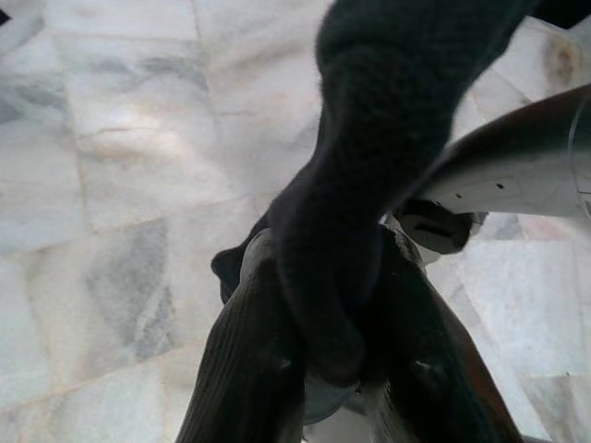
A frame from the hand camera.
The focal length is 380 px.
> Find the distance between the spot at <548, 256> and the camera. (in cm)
~87.2 centimeters
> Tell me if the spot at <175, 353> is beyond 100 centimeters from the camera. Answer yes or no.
No
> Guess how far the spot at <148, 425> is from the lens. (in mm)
~621 millimeters
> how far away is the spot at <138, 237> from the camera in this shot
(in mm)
~697 millimeters
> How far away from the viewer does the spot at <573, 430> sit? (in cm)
~78.8 centimeters
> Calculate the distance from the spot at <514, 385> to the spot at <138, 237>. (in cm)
~82.6 centimeters
